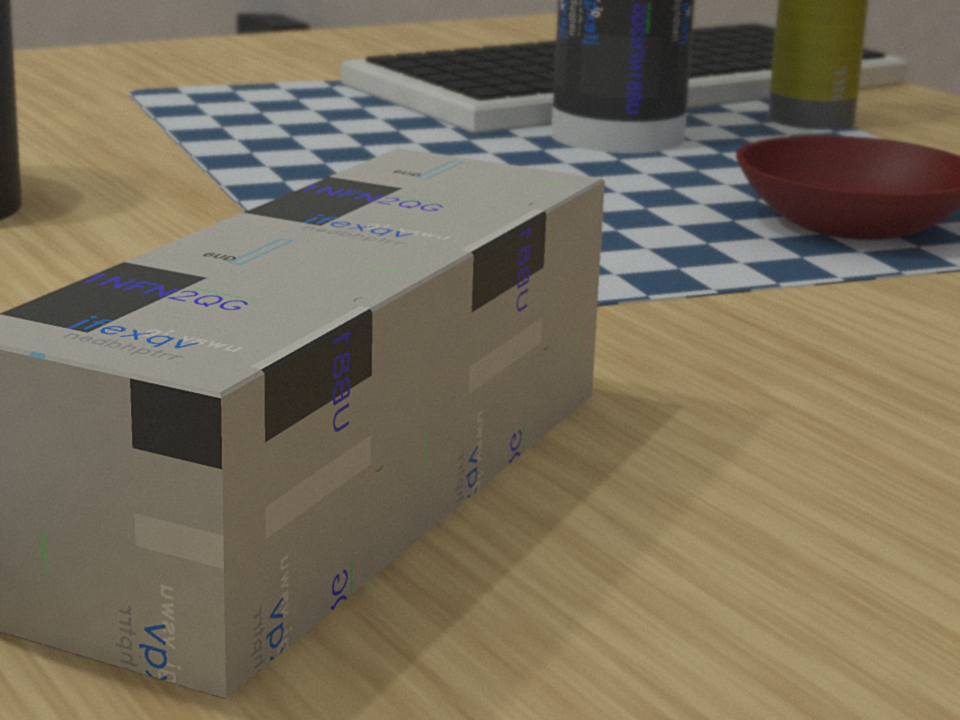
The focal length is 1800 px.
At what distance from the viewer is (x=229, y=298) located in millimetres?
412

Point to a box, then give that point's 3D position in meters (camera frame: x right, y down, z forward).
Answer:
[283,406], at (-0.041, 0.010, 0.379)

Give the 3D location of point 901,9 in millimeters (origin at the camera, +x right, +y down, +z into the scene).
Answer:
(756, -628, 3225)

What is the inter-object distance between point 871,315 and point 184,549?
33.9 cm

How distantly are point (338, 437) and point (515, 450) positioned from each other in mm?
108

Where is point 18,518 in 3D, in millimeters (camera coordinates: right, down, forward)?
(-100, 34, 390)

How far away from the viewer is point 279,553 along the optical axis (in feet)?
1.28

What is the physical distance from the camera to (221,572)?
369 mm

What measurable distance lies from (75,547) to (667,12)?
0.53 m

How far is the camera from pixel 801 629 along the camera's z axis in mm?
418

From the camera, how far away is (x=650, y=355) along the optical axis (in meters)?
0.59

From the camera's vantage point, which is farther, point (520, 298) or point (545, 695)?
point (520, 298)

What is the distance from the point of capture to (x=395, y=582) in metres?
0.43

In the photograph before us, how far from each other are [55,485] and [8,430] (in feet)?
0.05

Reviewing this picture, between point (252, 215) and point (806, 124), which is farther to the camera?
point (806, 124)

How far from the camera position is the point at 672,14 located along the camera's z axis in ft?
2.75

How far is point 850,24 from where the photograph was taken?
902 millimetres

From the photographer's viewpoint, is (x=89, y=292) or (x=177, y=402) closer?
(x=177, y=402)
